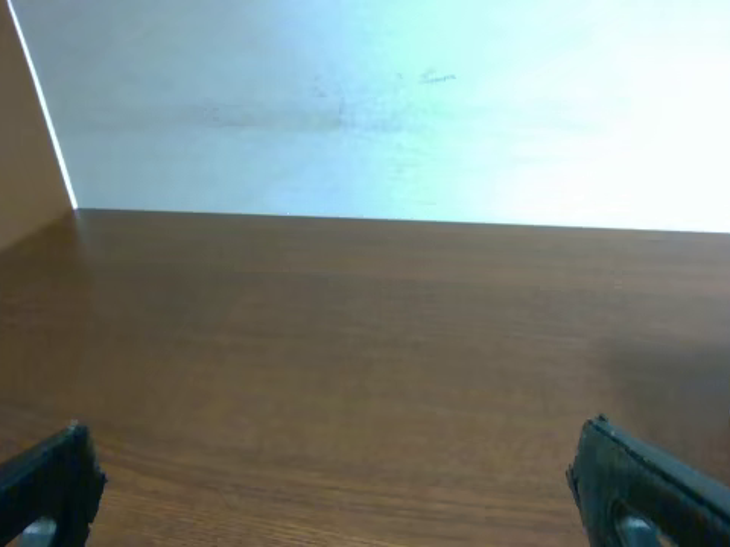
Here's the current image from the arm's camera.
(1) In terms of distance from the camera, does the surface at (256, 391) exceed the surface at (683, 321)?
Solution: no
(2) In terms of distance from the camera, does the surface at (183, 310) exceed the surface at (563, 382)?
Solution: yes
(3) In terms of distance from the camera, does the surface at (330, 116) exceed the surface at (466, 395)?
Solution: yes
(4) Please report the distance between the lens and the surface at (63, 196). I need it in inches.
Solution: Estimated at 27.4 inches.
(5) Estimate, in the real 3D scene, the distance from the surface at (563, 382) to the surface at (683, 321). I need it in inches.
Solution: Around 5.7 inches, point to point.
